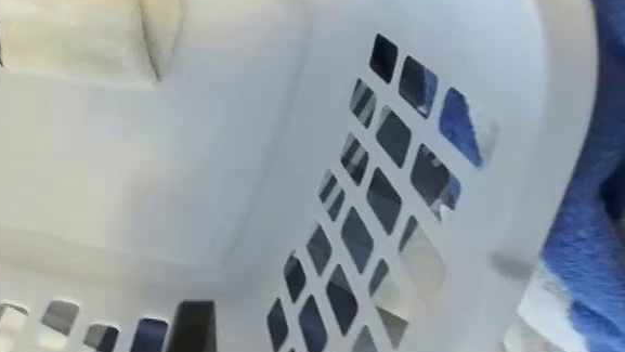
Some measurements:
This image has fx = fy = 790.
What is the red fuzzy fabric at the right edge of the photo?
The fuzzy fabric at the right edge is blue, not red, and it looks like a towel.
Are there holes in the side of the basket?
Yes, the side of the basket has holes in it.
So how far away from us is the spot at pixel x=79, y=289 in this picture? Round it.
0.56 meters.
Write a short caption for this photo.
A close view into a white plastic basket with a pale cloth inside and blue fabric beside it.
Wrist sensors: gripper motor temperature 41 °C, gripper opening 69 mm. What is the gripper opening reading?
69 mm
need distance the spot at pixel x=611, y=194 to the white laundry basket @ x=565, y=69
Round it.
0.06 meters.
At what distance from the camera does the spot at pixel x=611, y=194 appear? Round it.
0.31 meters.
